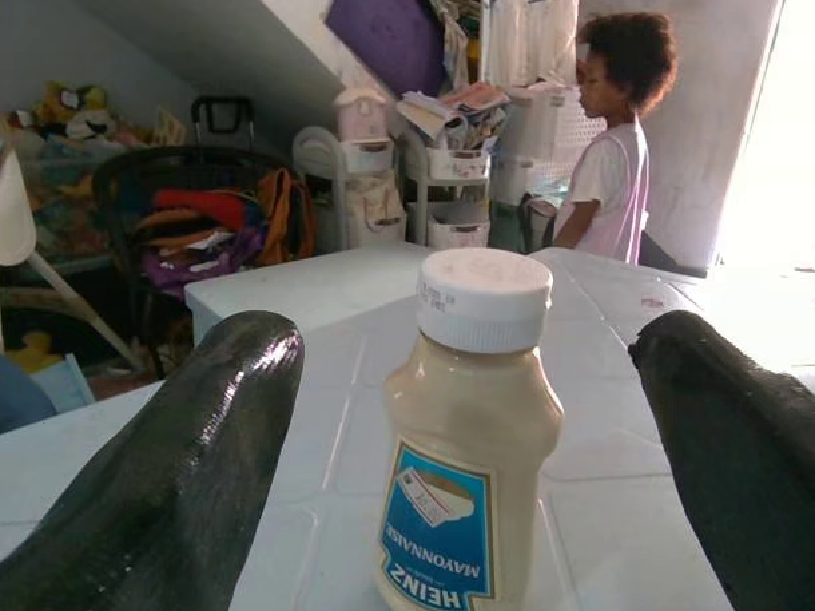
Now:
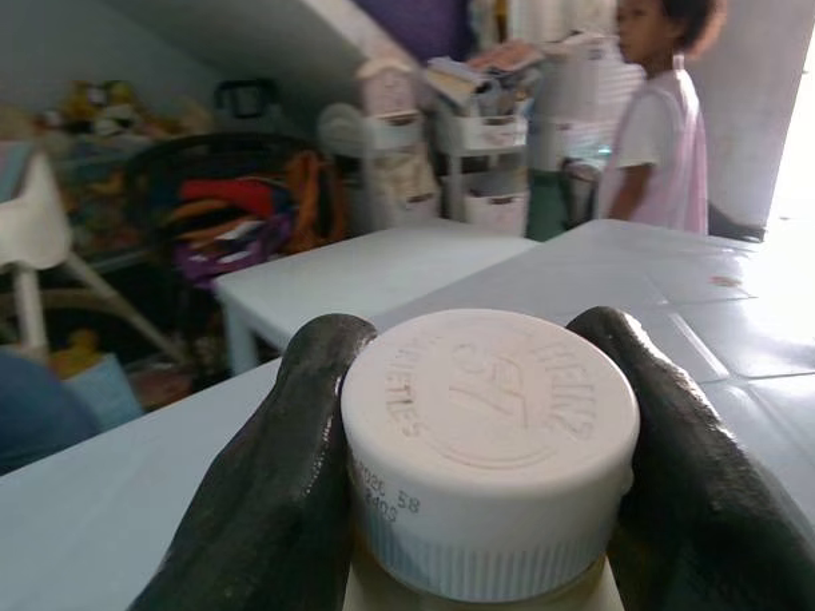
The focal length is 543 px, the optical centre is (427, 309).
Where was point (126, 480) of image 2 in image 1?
hidden
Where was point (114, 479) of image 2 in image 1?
hidden
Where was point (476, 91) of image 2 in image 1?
[446, 126]
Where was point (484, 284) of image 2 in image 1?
hidden
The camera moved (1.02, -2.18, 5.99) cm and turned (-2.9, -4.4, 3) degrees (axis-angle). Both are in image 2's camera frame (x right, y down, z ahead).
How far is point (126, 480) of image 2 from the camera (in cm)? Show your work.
In image 1: hidden, so can't triangulate
Estimated depth ~ 24.7 cm
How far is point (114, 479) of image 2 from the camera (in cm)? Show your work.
In image 1: hidden, so can't triangulate
Estimated depth ~ 24.8 cm
